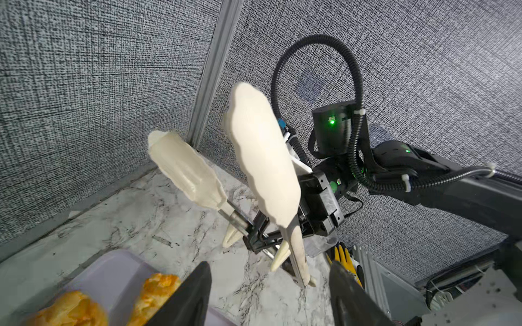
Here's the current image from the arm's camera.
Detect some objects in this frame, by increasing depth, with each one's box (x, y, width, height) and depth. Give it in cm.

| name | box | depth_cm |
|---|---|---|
| bread pastry | [127, 273, 54, 53] | 28.9 |
| light purple tray | [60, 250, 177, 76] | 30.5 |

